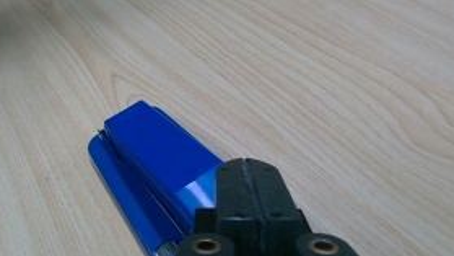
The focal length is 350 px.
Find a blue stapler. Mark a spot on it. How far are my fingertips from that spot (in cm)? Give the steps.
Where the fingertips would meet: pixel (241, 193), depth ~ 11.2 cm
Blue stapler: pixel (155, 165), depth ~ 16.0 cm
Forward = object depth - fingertip depth = 16.0 - 11.2 = 4.8 cm
Right of the fingertips ~ -3.5 cm
Down from the fingertips ~ -0.9 cm
Distance = sqrt(forward**2 + right**2 + down**2) = sqrt(4.8**2 + (-3.5)**2 + (-0.9)**2) = 6.0 cm
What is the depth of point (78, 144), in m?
0.212
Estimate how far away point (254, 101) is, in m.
0.215
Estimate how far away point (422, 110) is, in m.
0.195
